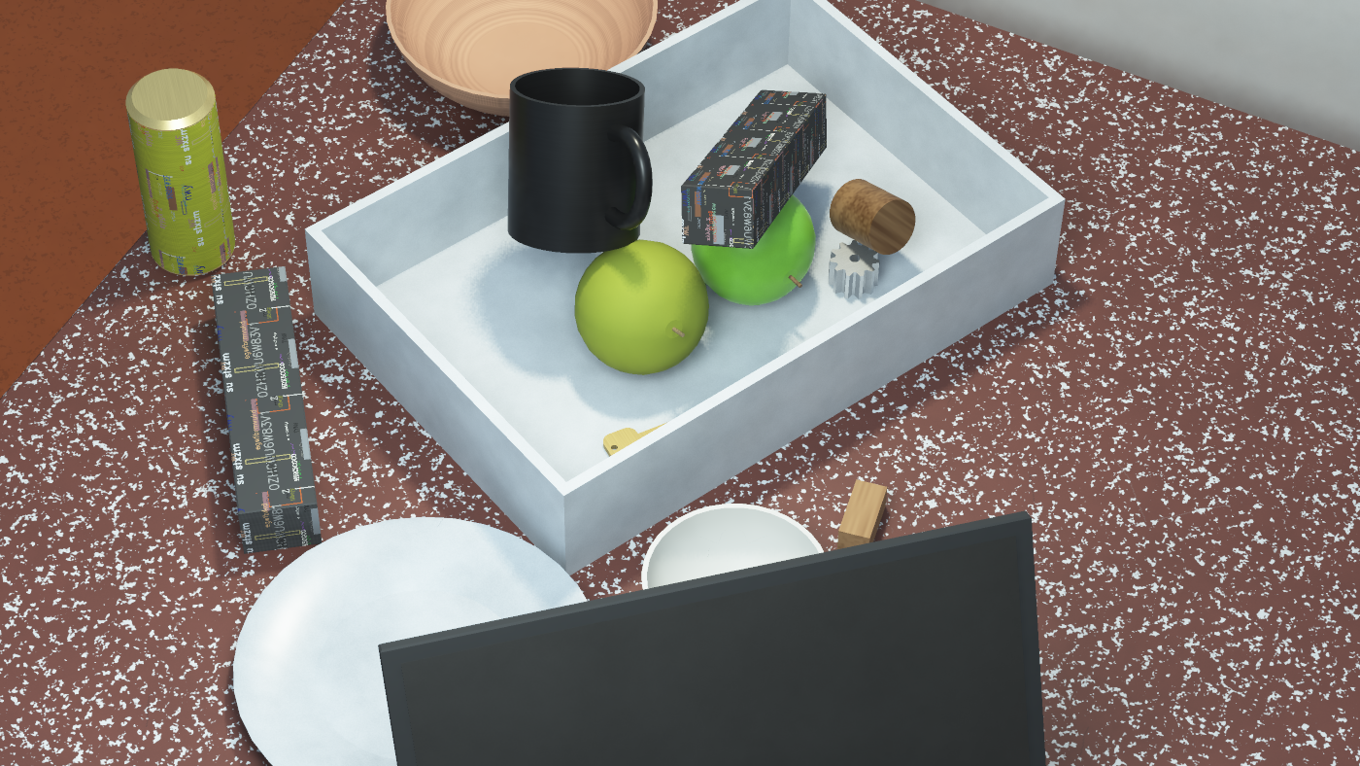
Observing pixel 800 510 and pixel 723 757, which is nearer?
pixel 723 757

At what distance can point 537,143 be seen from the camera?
1816mm

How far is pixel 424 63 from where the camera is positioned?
6.688ft

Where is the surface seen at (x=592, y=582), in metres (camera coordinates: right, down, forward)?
(-0.051, 0.115, 1.785)

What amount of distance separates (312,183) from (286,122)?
2.33 inches

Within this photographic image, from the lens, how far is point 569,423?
6.101 feet

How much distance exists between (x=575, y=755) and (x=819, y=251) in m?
0.502

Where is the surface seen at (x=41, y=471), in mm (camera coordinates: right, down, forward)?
(-377, 53, 1834)

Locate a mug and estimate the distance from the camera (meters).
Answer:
(577, 160), 1.813 meters

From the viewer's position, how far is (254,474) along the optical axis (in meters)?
1.785

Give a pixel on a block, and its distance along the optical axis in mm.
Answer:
[862,514], 1797 mm

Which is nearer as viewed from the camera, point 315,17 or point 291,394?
point 291,394

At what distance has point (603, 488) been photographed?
1753mm

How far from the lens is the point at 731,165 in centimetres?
181.0

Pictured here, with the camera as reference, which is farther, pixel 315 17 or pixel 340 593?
pixel 315 17

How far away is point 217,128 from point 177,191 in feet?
0.149

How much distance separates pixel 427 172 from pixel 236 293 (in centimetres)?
13.7

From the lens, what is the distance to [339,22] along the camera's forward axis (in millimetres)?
2094

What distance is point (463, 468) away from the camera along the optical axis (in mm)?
1837
